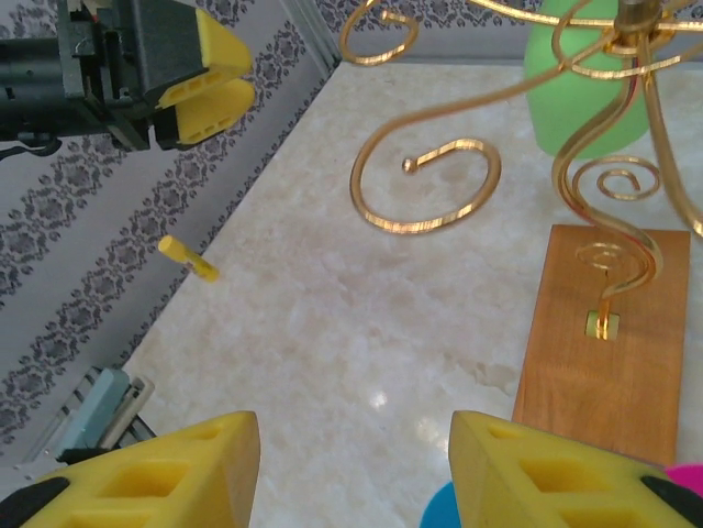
The spot at (x=15, y=182) vs the spot at (x=33, y=451), which is nearer the lens? Answer: spot at (x=15, y=182)
Work out whether the spot at (x=42, y=304) or the spot at (x=349, y=393) is the more distant one. Answer: spot at (x=42, y=304)
i need the depth for the spot at (x=264, y=132)
Measure in mm. Answer: 837
Does the spot at (x=134, y=408) lie beyond 300 millimetres of the camera? Answer: yep
How much distance separates the camera from the spot at (x=98, y=182)? Measure in mm. Answer: 644
Distance, the spot at (x=42, y=304) to the spot at (x=98, y=182)? Measure in mm. Answer: 200
What's the 3D distance the spot at (x=15, y=182) to the spot at (x=264, y=132)? Measure in mm. Answer: 413
